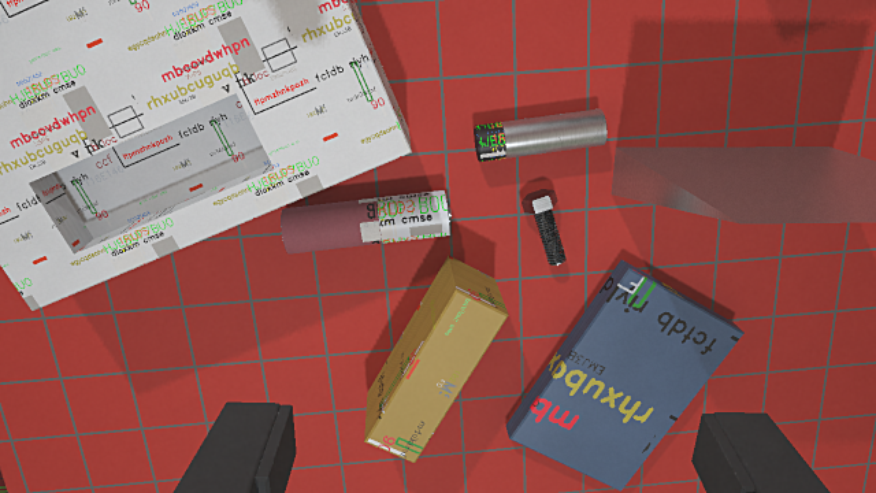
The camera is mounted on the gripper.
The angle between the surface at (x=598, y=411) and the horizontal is 0°.
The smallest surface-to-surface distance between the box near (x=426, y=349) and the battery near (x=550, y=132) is 4.3 centimeters.
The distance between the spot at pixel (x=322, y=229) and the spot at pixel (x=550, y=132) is 9.5 centimeters.
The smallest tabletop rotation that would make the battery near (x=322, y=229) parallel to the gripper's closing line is 7°.
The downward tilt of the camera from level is 70°.
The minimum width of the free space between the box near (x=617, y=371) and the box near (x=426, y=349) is 4.2 centimeters.
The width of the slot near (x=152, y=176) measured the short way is 2.7 centimeters.
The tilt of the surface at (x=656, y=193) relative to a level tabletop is 90°.
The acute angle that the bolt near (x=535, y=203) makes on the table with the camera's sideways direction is 71°.
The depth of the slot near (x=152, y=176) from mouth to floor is 1.6 centimeters.
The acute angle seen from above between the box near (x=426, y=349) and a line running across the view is 61°.
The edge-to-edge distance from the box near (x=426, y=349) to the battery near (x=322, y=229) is 1.2 centimeters.
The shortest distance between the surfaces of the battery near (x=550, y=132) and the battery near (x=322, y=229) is 1.8 centimeters.
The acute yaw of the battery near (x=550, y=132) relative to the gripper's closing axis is 8°.
